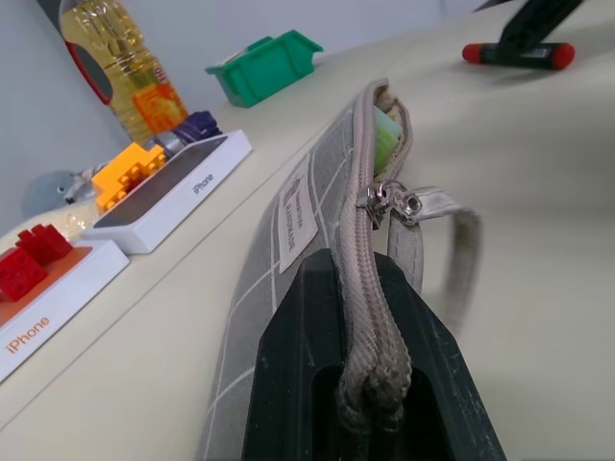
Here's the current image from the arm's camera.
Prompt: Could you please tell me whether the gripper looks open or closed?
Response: Closed on the pouch's end.

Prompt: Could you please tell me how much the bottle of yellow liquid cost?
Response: Sorry, the photo can't show that.

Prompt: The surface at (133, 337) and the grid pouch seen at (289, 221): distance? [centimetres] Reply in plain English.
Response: roughly 14.3 cm

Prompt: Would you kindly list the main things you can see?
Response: Zippered pouch, iPhone boxes, toy blocks, oil bottle, green bin, marker.

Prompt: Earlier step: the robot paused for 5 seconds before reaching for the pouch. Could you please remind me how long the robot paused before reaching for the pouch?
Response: The robot paused for 5 seconds before reaching for the pouch.

